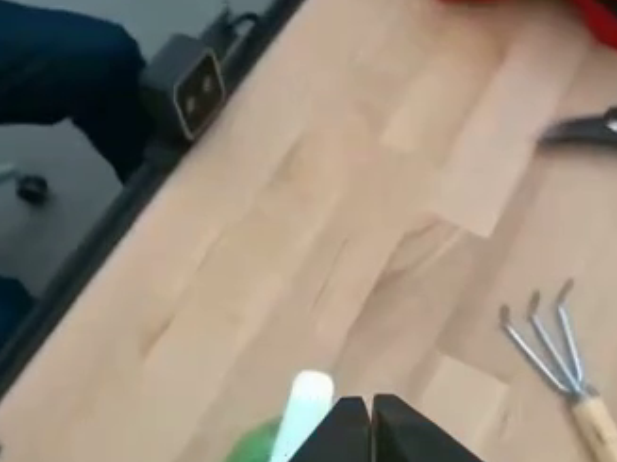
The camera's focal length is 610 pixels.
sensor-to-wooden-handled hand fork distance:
33.6 cm
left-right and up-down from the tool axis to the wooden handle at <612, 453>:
14.1 cm right, then 11.7 cm down
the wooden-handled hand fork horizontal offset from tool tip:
13.0 cm right
